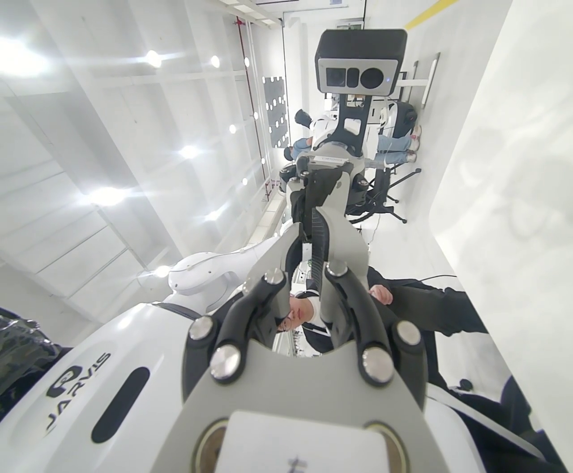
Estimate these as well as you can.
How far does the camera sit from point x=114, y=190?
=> Approximately 3.140 meters
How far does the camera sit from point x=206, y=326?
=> Approximately 0.070 meters
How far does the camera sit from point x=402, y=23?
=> Approximately 3.123 meters
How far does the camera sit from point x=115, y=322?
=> Approximately 0.344 meters
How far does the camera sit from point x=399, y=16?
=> Approximately 3.262 meters
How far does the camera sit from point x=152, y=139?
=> Approximately 3.411 meters
